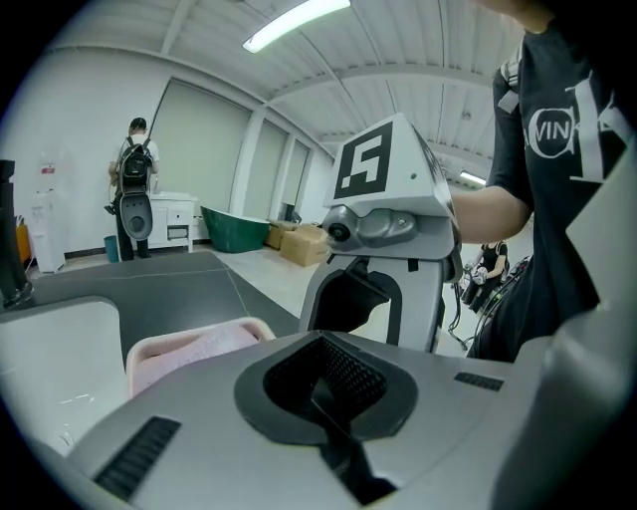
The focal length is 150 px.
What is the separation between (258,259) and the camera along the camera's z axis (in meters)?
2.384

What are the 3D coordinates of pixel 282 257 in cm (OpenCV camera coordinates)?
(-68.5, 0.5, 275.1)

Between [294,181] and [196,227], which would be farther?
[294,181]

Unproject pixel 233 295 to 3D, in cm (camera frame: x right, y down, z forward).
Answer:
(-13.6, 6.1, 21.7)

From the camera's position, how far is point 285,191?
11.925 feet

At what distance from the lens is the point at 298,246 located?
2581mm

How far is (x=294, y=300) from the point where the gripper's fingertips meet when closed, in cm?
163.1

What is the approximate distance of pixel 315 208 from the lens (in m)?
4.605

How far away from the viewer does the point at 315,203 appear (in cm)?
452.2

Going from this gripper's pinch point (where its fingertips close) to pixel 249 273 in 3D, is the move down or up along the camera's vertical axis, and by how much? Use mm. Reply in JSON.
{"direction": "down", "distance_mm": 164}

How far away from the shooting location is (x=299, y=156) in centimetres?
350.0

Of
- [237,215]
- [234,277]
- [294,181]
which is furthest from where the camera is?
[294,181]

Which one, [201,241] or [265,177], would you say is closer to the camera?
[201,241]

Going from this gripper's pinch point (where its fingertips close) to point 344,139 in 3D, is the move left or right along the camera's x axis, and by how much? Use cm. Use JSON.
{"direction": "right", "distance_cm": 61.4}

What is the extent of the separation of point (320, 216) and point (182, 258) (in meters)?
4.979

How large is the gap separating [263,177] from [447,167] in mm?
4506

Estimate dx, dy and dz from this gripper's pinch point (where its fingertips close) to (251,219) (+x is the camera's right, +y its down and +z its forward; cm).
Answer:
(-120.2, -71.8, 237.7)

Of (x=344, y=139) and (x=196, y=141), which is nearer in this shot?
(x=196, y=141)

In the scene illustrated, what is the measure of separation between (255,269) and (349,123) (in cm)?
342.4

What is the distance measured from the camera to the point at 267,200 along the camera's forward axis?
3.310 m

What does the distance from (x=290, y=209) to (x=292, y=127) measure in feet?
6.865

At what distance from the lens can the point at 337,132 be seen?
3.055 metres

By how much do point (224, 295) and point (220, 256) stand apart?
2314 mm

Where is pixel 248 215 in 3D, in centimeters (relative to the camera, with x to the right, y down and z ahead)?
(-155.1, -91.5, 307.1)

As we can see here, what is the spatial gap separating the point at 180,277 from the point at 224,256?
227.7cm

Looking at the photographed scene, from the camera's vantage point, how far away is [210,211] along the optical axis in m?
1.886

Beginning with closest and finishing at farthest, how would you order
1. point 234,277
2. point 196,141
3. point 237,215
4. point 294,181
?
point 234,277, point 196,141, point 237,215, point 294,181
